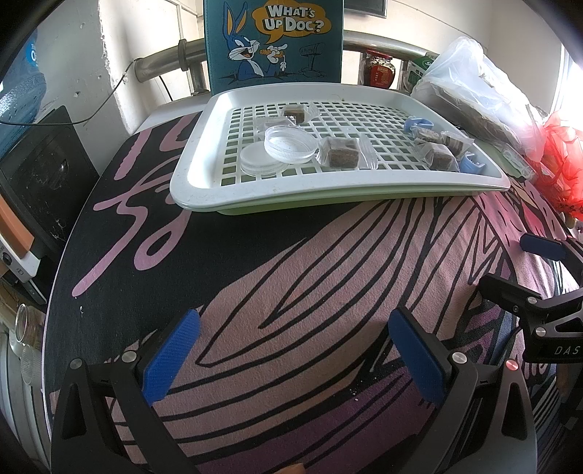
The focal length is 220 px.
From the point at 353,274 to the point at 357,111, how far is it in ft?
0.811

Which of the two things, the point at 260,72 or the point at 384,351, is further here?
the point at 260,72

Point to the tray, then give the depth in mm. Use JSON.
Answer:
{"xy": [254, 190], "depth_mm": 117}

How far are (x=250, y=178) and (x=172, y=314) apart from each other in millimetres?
111

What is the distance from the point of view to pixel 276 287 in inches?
4.84

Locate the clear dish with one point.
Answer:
(290, 143)

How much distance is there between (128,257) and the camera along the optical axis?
132 mm

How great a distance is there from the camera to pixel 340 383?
0.300ft

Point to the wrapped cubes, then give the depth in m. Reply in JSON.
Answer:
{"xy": [342, 152], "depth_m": 0.158}

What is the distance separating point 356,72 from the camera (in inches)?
17.89

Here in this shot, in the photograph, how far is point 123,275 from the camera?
0.124 metres

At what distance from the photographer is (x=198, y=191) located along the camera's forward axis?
0.119m

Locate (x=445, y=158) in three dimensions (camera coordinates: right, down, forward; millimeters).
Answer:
(144, -82, 165)

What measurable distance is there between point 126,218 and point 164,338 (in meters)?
0.136

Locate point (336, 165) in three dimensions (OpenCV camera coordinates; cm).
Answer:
(3.4, -6.2, 16.6)

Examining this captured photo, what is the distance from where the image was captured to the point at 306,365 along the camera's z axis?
0.320 ft

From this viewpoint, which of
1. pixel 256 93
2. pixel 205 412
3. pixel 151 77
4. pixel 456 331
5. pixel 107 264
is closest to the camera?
pixel 205 412

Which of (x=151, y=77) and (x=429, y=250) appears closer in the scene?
(x=429, y=250)

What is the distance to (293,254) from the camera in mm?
136

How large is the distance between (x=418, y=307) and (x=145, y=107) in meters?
0.585
